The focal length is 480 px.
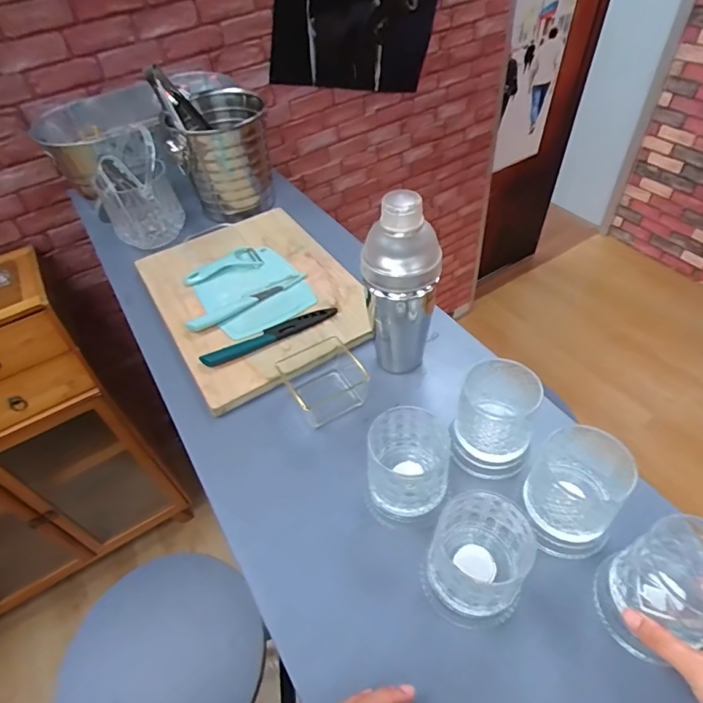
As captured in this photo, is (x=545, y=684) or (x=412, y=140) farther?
(x=412, y=140)

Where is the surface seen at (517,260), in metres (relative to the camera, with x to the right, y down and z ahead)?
(0.796, -0.439, 2.289)

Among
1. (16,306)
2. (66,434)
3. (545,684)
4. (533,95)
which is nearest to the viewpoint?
(545,684)

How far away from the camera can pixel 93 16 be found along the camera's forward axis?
2.763 ft

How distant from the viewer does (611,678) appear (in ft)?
1.244

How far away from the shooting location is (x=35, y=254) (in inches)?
36.95

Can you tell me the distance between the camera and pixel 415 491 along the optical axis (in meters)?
0.440

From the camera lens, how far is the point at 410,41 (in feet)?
4.145

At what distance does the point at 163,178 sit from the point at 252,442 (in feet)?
1.739

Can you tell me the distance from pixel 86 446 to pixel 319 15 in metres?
1.114

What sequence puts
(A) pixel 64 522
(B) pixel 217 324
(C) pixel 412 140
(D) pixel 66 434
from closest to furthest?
(B) pixel 217 324, (D) pixel 66 434, (A) pixel 64 522, (C) pixel 412 140

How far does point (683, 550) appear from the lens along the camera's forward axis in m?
0.395

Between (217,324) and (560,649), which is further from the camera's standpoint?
(217,324)

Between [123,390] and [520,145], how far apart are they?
1653 millimetres

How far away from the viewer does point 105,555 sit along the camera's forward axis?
1.260m

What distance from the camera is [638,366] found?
1823 millimetres

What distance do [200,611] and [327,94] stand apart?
1194 millimetres

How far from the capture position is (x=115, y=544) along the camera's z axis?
4.126ft

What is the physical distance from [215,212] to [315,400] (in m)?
0.476

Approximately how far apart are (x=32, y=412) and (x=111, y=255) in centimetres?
34.3

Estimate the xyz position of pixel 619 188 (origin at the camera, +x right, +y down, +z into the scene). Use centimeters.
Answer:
(127.4, -77.7, 226.7)

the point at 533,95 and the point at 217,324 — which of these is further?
the point at 533,95

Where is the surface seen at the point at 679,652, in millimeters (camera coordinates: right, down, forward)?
(230, 211, 333)
